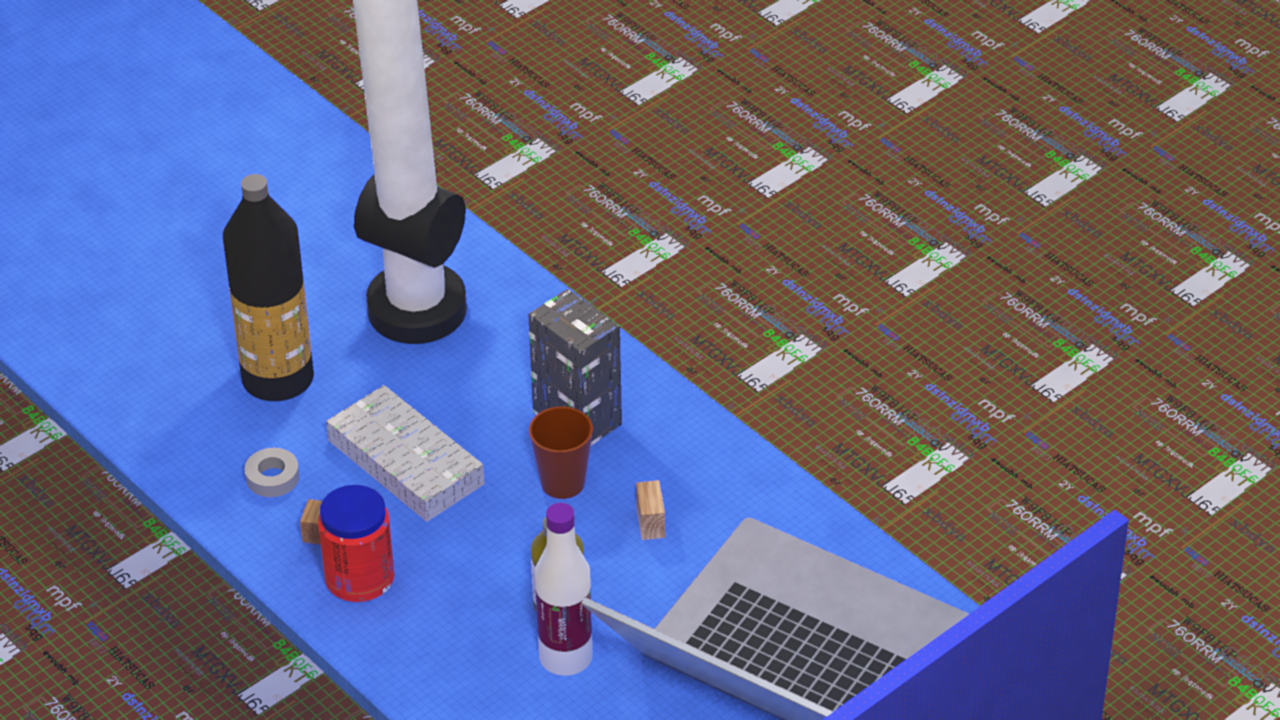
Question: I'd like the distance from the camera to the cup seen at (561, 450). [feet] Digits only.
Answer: 12.4

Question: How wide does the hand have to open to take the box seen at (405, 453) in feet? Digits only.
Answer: 0.3

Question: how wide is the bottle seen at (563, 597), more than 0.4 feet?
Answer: nope

